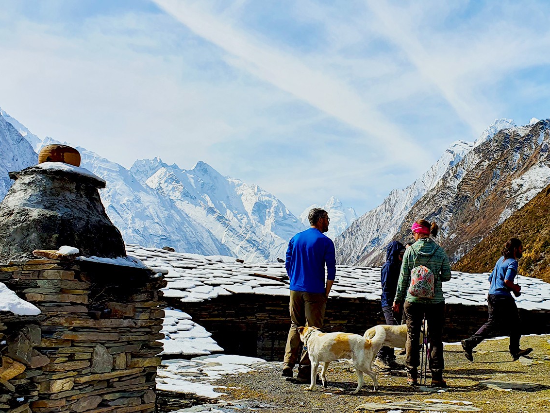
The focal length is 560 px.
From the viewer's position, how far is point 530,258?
3161cm

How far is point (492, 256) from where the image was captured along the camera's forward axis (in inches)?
1617

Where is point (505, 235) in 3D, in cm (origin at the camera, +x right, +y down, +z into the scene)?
(1828, 230, 4285)

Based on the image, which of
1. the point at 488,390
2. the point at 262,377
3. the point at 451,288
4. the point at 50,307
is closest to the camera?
the point at 50,307

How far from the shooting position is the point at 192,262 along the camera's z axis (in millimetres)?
15505

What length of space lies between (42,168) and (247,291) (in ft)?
23.1

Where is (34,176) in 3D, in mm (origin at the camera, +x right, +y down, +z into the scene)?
(-2509, -313, 6054)

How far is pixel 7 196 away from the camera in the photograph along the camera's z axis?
6204 millimetres

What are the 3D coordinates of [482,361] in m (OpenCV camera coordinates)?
(3.29, 2.46, 8.58)

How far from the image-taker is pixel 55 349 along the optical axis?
5.14 m

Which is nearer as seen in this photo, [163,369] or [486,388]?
[486,388]

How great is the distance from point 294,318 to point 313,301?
326 millimetres

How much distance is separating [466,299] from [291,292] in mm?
8644

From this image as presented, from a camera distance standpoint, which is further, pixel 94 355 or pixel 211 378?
pixel 211 378

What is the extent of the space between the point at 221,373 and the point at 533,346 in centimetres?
607

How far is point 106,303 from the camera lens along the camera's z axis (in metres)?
5.66

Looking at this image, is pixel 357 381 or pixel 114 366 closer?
pixel 114 366

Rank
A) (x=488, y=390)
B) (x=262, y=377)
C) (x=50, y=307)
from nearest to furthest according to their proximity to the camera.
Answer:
(x=50, y=307) < (x=488, y=390) < (x=262, y=377)

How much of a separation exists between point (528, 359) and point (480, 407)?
12.6 ft

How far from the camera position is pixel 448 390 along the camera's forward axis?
6.15 m

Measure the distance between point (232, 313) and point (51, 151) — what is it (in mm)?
7032

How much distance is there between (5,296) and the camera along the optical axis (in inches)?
190

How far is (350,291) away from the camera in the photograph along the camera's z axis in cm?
1390
